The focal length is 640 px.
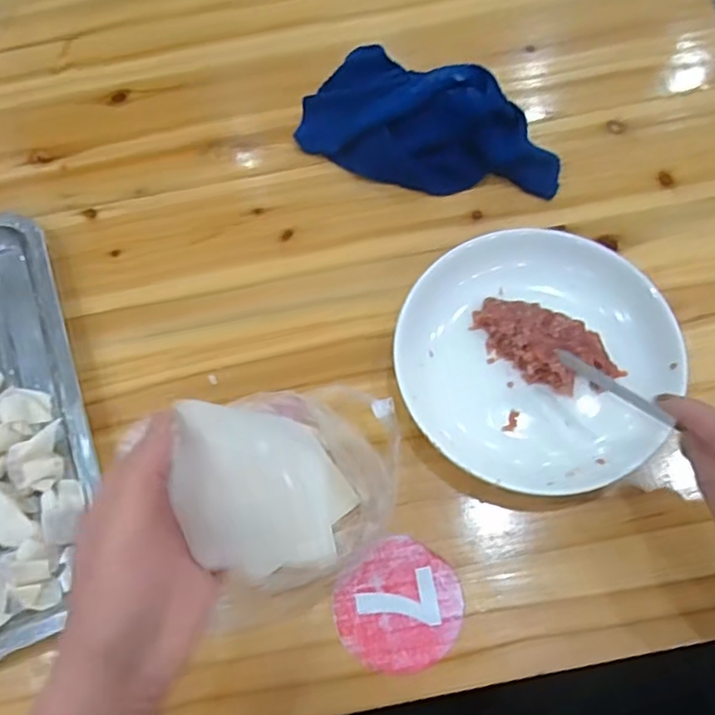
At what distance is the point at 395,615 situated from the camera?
0.370m

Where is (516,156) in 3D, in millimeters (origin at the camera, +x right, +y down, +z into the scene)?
(114, -144, 457)

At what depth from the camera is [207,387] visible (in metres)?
0.433

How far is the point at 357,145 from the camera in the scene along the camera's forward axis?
0.487 meters

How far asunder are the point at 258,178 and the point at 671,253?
0.316 m

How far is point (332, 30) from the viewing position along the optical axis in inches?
22.28

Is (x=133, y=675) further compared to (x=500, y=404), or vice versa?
(x=500, y=404)

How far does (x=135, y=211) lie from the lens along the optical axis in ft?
1.621

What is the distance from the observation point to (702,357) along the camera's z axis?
1.392ft

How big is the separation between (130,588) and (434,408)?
206 millimetres

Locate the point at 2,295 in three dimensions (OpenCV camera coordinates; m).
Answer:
(-0.258, -0.045, 0.463)

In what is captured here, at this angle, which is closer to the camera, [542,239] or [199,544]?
[199,544]

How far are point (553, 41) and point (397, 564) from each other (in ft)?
1.444

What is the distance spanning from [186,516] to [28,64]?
47.7 cm

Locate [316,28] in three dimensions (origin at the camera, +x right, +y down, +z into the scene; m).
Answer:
(-0.037, -0.294, 0.569)

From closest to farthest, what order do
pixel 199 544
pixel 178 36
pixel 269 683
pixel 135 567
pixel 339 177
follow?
pixel 135 567 → pixel 199 544 → pixel 269 683 → pixel 339 177 → pixel 178 36

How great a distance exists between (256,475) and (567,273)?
256 millimetres

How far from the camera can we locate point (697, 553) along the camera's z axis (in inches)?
14.27

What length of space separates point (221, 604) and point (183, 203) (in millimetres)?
297

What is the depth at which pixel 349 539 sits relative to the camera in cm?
38.0

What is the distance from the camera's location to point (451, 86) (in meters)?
0.466

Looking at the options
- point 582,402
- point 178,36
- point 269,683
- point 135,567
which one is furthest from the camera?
point 178,36

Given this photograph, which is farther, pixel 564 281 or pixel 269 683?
pixel 564 281
